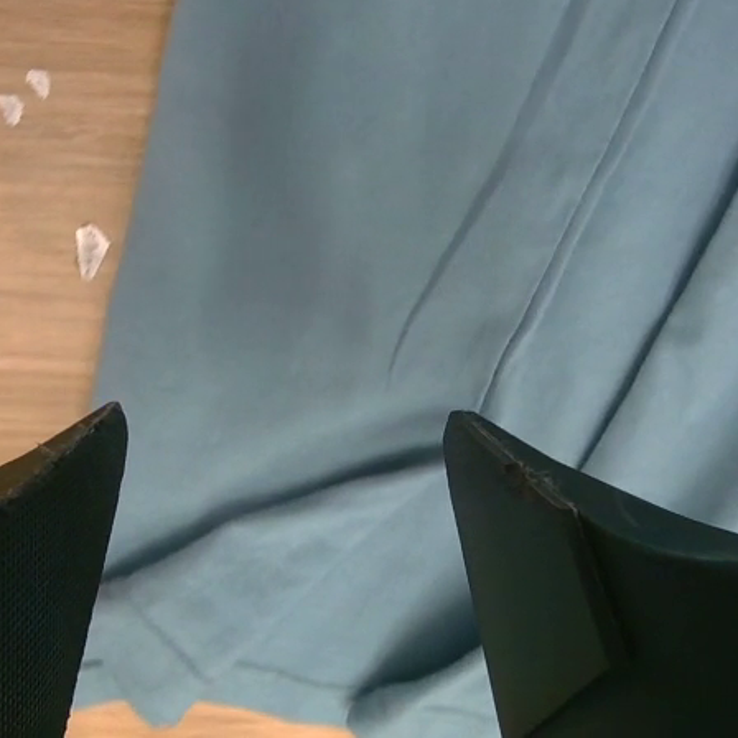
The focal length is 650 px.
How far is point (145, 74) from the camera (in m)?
0.163
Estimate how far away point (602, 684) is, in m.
0.076
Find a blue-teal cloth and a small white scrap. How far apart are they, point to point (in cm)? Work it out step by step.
Blue-teal cloth: at (513, 185), depth ~ 17.5 cm
Small white scrap: at (93, 242), depth ~ 18.0 cm
Offset across the image ~ 11.7 cm
Depth offset = 18.0 - 17.5 = 0.5 cm
Distance = sqrt(offset across the image**2 + depth offset**2) = sqrt(11.7**2 + 0.5**2) = 11.7 cm
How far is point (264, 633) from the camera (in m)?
0.241
